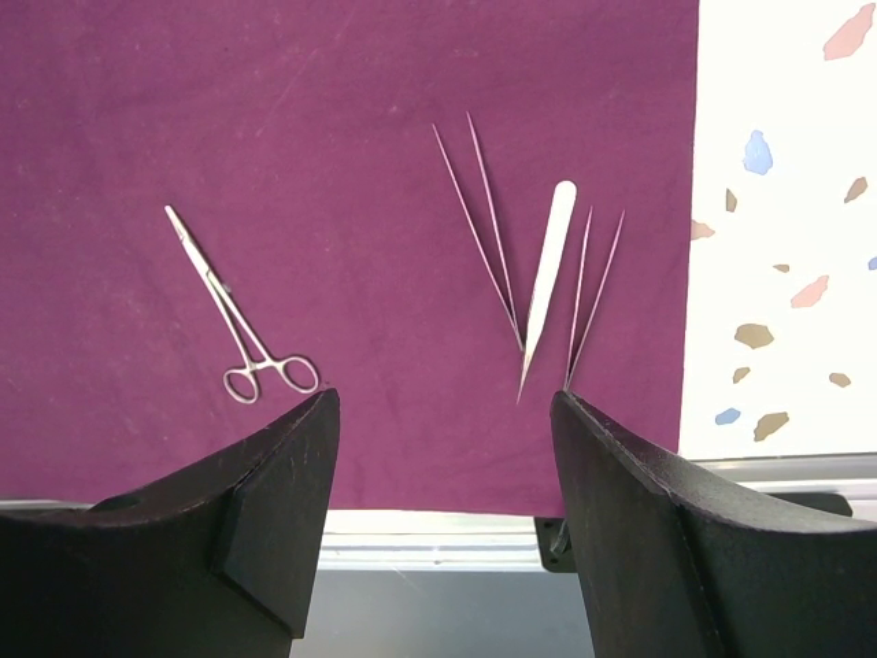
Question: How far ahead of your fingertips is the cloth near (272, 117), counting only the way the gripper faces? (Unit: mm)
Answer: 174mm.

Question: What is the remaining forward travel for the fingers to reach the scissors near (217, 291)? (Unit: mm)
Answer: 150mm.

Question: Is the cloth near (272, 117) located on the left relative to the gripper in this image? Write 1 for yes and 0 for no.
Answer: 1

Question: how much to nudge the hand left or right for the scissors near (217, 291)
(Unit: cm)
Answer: 14.1cm to the left.

